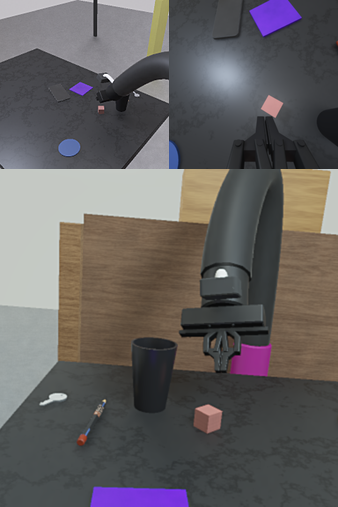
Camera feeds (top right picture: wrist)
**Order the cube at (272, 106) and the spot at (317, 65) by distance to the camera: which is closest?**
the cube at (272, 106)

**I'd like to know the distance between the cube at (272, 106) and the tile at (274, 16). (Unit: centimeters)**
21.2 cm

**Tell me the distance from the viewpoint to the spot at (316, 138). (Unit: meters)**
0.145 m

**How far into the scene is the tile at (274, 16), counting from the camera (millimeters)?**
218 mm

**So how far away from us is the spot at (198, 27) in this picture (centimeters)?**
26.9 cm

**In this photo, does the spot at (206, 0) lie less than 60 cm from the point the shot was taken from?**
yep

